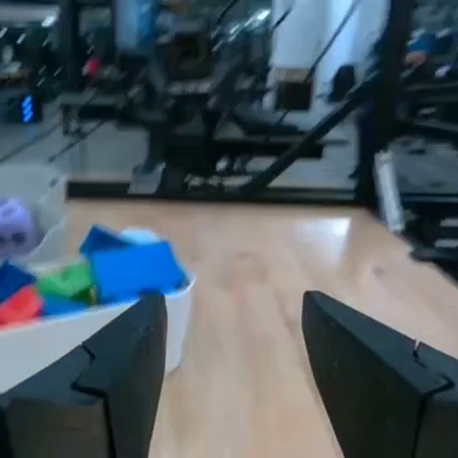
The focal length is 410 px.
TCP to the green brick at (68, 284) along tool axis (centimetres)	20.6
fingertip distance (the blue brick at (135, 271)) (centimetres)	21.5
lateral move to align with the green brick at (68, 284) (centimetres; use signs: + is right)	-11.4
